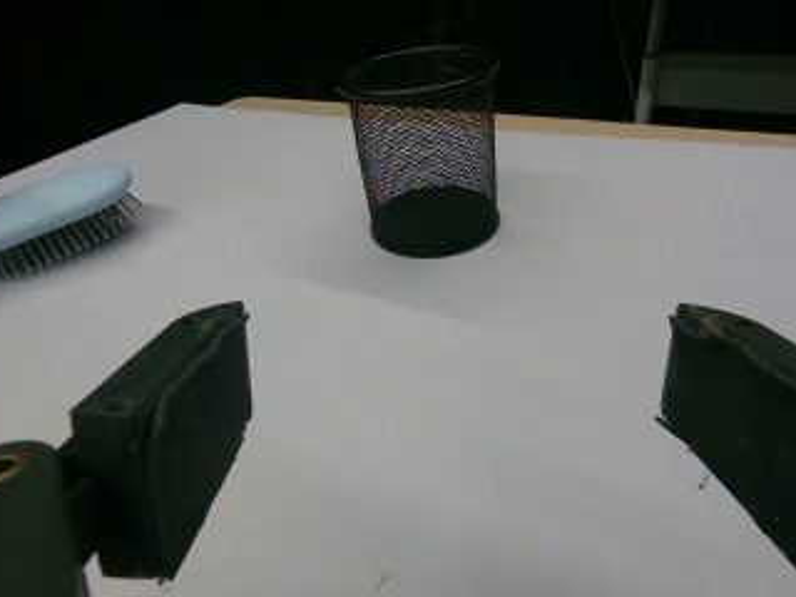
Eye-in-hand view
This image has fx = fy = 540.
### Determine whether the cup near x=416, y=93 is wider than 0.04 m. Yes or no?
Yes.

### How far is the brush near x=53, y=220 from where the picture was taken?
Roughly 34.2 cm.

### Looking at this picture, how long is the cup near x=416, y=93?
around 12.8 cm

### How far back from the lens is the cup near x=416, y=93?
Depth: 25.9 cm.

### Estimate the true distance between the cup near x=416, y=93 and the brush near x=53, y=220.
About 25.0 cm apart.

